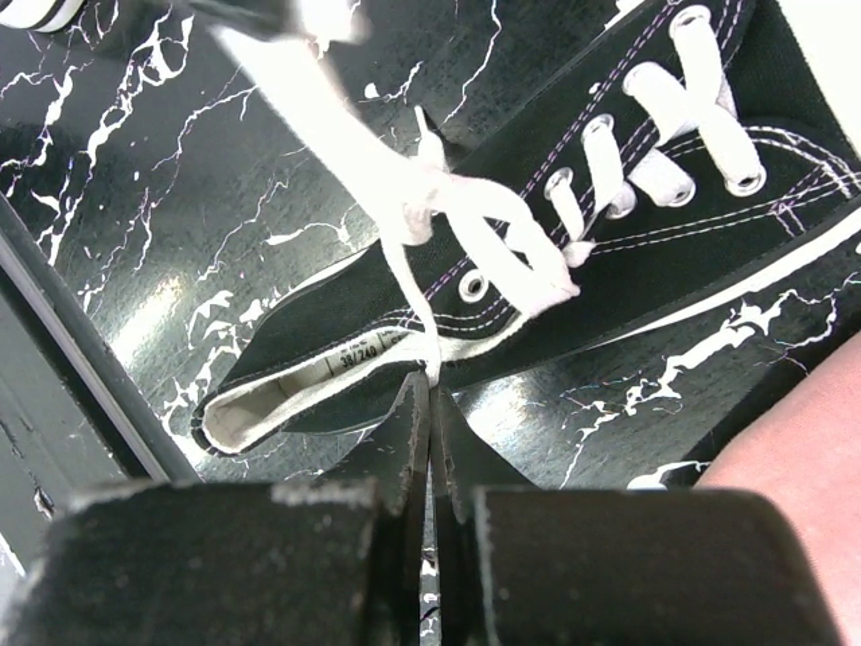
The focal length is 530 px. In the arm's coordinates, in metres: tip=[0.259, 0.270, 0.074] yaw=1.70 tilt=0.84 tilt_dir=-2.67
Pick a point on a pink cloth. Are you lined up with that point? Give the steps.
Pink cloth: pixel (797, 456)
Where the gripper would land if it went straight down: (487, 363)
Gap right in the image: about 0.101 m
Gap up in the image: about -0.020 m
Image right, in the arm's axes = (cos(yaw), sin(yaw)) = (cos(1.70), sin(1.70)) = (-0.129, 0.992)
Image up, in the arm's axes = (-sin(yaw), cos(yaw)) = (-0.992, -0.129)
Move = gap right * image right + gap up * image up = 0.101 * (-0.129, 0.992) + (-0.020) * (-0.992, -0.129) = (0.007, 0.103) m
Goal = tip + move = (0.259, 0.270) + (0.007, 0.103) = (0.266, 0.373) m
Length of the move = sqrt(0.007^2 + 0.103^2) = 0.103 m
Lined up (within 0.02 m)? 0.103 >= 0.02, so no
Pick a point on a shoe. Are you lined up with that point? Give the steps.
Shoe: pixel (682, 194)
Where the gripper would land if it went straight down: (487, 363)
Gap right in the image: about 0.066 m
Gap up in the image: about 0.056 m
Image right, in the arm's axes = (cos(yaw), sin(yaw)) = (cos(1.70), sin(1.70)) = (-0.129, 0.992)
Image up, in the arm's axes = (-sin(yaw), cos(yaw)) = (-0.992, -0.129)
Move = gap right * image right + gap up * image up = 0.066 * (-0.129, 0.992) + 0.056 * (-0.992, -0.129) = (-0.064, 0.058) m
Goal = tip + move = (0.259, 0.270) + (-0.064, 0.058) = (0.195, 0.328) m
Length of the move = sqrt((-0.064)^2 + 0.058^2) = 0.086 m
Lined up (within 0.02 m)? 0.086 >= 0.02, so no
